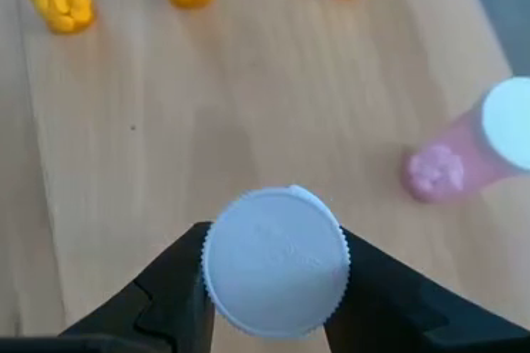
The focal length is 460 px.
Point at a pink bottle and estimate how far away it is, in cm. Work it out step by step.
Location: (512, 138)
Edges: (478, 102), (500, 178)
Size in pixels = √((500 - 478)² + (178 - 102)²) = 79 px
Physical size ≈ 2.2 cm
Depth = focal length × physical size / size in pixels = 460 × 2.2 / 79 = 12.8 cm
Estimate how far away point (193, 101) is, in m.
0.184
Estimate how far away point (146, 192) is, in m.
0.175
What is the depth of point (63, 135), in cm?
17.9
